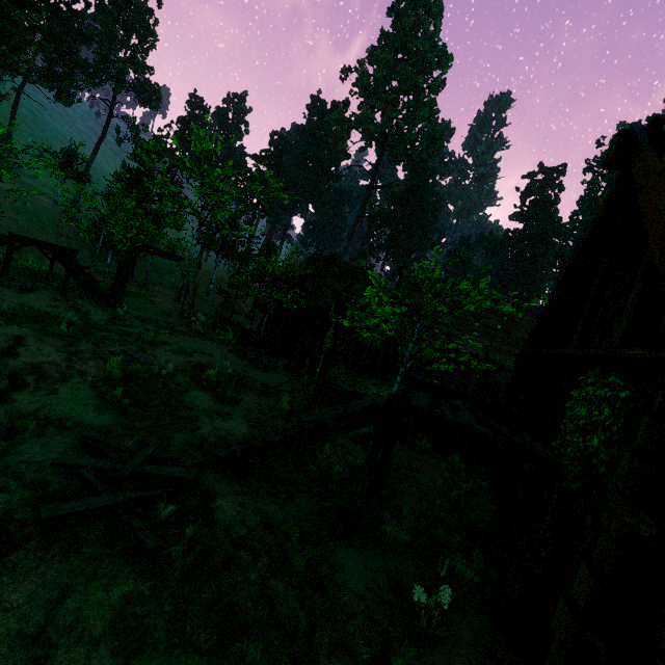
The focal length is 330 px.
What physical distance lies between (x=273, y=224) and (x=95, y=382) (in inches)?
2416

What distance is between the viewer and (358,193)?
229ft

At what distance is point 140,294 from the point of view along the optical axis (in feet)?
75.2

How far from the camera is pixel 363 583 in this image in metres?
4.17

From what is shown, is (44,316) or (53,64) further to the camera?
(53,64)

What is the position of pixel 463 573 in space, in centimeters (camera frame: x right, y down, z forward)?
(186, 340, 470)

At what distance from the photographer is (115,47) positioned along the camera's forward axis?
141 ft

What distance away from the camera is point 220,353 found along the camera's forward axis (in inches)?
554

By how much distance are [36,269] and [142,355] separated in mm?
11409

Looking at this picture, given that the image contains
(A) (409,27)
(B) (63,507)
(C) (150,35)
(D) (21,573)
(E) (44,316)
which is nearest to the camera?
(D) (21,573)

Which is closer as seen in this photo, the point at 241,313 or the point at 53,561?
the point at 53,561

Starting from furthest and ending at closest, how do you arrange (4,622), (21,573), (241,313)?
1. (241,313)
2. (21,573)
3. (4,622)

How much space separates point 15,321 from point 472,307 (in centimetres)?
1201

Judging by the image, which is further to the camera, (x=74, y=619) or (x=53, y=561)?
(x=53, y=561)

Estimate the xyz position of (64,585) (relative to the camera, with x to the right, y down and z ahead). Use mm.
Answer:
(-2603, 2461, 3234)

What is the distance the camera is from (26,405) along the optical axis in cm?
595

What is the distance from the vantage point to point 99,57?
130 feet

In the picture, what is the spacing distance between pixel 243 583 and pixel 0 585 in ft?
7.28

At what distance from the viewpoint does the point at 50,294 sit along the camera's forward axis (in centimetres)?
1373

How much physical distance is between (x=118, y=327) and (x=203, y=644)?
12.6 m

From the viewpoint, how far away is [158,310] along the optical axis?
20.2m

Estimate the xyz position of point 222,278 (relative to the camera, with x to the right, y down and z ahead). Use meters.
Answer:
(-15.88, -7.75, 48.16)

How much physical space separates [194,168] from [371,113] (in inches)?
1261
